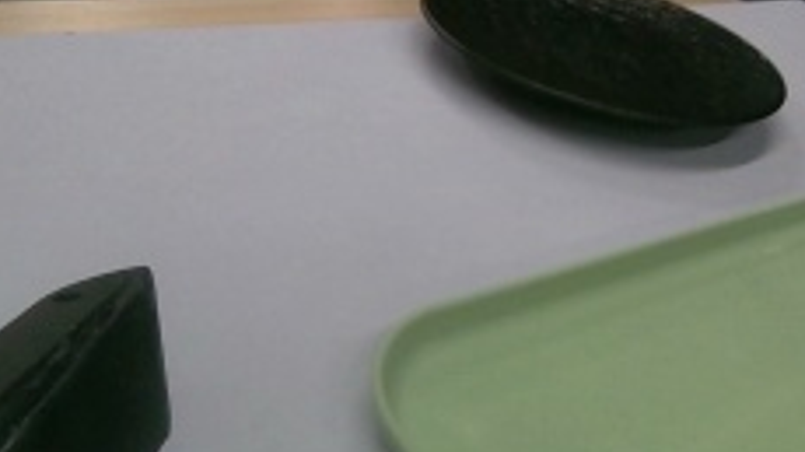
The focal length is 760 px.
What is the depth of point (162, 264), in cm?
24.1
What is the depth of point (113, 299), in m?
0.081
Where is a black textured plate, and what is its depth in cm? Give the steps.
Location: (575, 36)
Edges: (420, 1), (784, 92)
Apparent span = √((784 − 420)² + (92 − 1)²) = 375 px
Real span ≈ 20.6 cm
Depth = focal length × real span ÷ apparent span = 760 × 20.6 ÷ 375 = 41.7 cm
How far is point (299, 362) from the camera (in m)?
0.218
